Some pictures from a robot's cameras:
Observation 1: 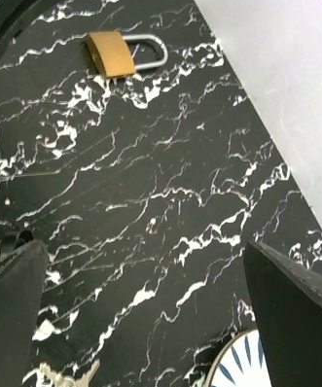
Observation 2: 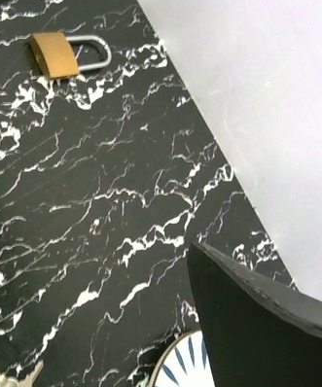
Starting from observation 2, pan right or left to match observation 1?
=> left
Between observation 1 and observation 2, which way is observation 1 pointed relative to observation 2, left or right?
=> left
